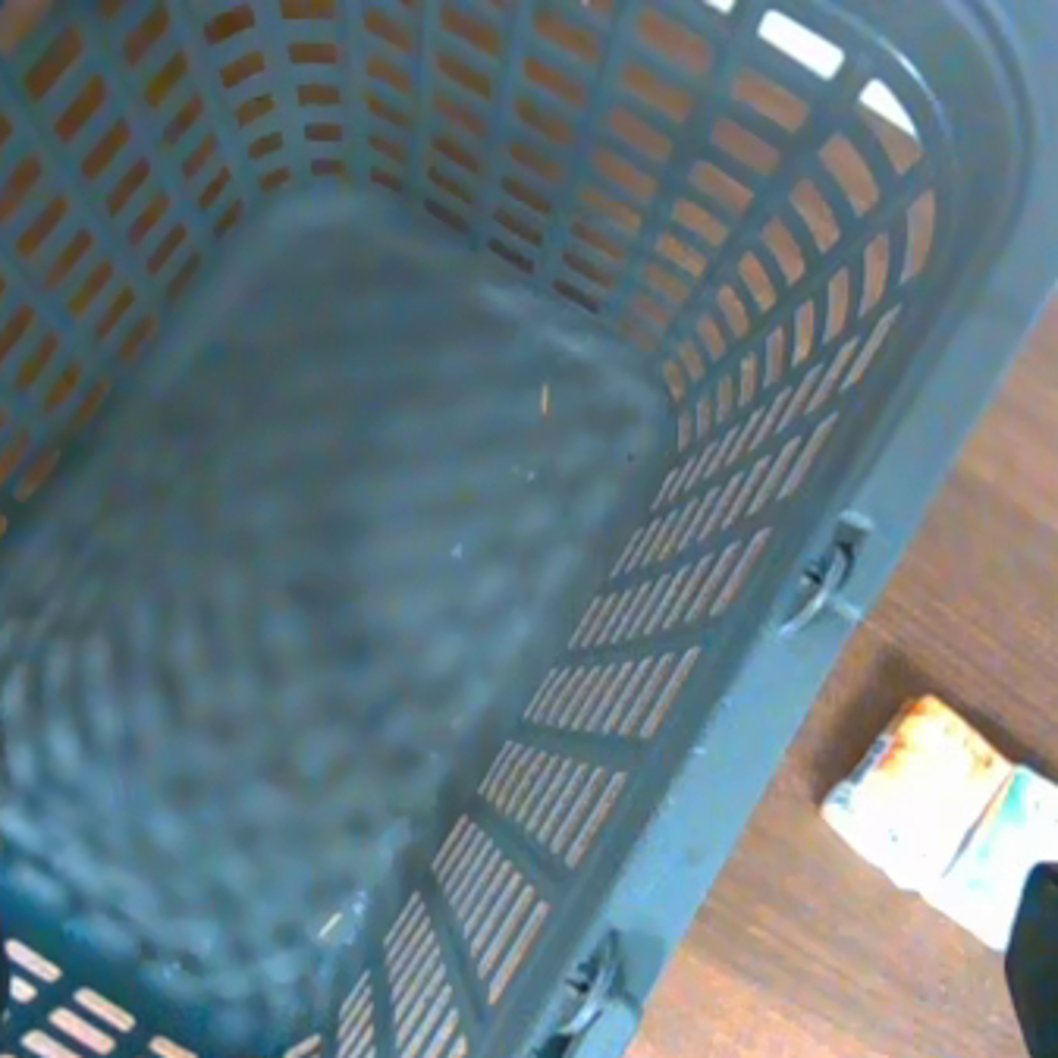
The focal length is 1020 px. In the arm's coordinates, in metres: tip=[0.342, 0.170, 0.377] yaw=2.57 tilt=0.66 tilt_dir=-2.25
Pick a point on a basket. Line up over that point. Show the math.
Basket: pixel (243, 412)
Spot straight below the gripper: (445, 806)
Offset right in the image ≈ -0.098 m
Offset up in the image ≈ 0.181 m
Image right, in the arm's axes = (cos(yaw), sin(yaw)) = (cos(2.57), sin(2.57)) = (-0.841, 0.541)
Image up, in the arm's axes = (-sin(yaw), cos(yaw)) = (-0.541, -0.841)
Move = offset right · image right + offset up · image up = -0.098 · (-0.841, 0.541) + 0.181 · (-0.541, -0.841) = (-0.016, -0.205) m
Target = tip + move = (0.342, 0.170) + (-0.016, -0.205) = (0.326, -0.035) m
Length of the move = √((-0.016)² + (-0.205)²) = 0.206 m
Lined up before the move (within 0.02 m)? 0.206 ≥ 0.02, so no
